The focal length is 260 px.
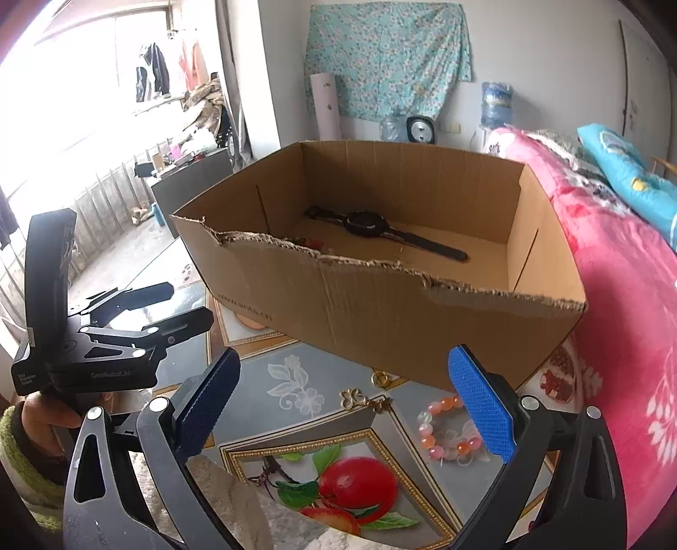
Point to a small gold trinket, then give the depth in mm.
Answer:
(364, 399), 167 mm

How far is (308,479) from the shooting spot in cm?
12.6

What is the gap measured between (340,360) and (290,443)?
7.4cm

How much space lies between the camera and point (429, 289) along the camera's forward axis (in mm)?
104

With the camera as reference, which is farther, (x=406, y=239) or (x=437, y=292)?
(x=406, y=239)

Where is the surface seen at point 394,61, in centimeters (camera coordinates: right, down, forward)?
(38.6, -167.0, 145.9)

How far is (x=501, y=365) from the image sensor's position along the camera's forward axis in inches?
4.56

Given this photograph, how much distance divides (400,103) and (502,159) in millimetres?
1958

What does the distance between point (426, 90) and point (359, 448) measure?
86.94 inches

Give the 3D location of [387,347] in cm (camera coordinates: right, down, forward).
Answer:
(2.6, 4.1, 15.1)

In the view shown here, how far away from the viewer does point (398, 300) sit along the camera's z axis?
0.116m

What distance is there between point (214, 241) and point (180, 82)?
100.00 inches

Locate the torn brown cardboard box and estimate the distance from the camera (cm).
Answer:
(381, 305), 12.5 cm

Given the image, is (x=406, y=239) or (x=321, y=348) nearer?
(x=321, y=348)

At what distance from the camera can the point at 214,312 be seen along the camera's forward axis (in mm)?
241

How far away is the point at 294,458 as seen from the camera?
0.137 metres

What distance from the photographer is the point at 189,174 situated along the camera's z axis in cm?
123.2

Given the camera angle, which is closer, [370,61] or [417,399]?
[417,399]

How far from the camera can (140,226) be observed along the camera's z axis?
5.397 feet
